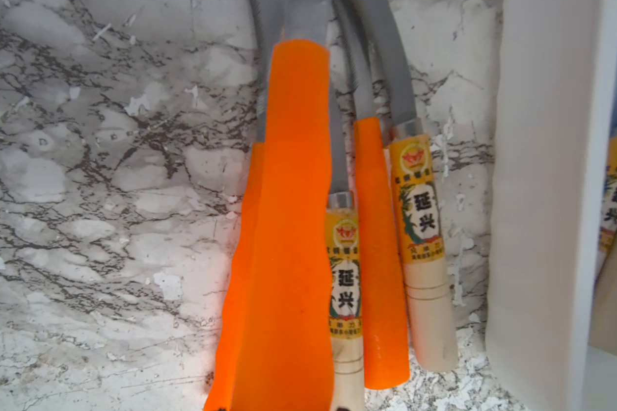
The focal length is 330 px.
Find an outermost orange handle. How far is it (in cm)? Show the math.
Position in the image: (384, 295)
Edge pixels: (375, 117), (388, 388)
Span in the image = √((388 - 375)² + (388 - 117)²) = 271 px
True span ≈ 14.4 cm
Distance = focal length × true span / span in the image = 330 × 14.4 / 271 = 17.5 cm
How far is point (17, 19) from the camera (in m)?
0.155
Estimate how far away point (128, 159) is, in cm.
17.1
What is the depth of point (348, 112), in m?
0.185
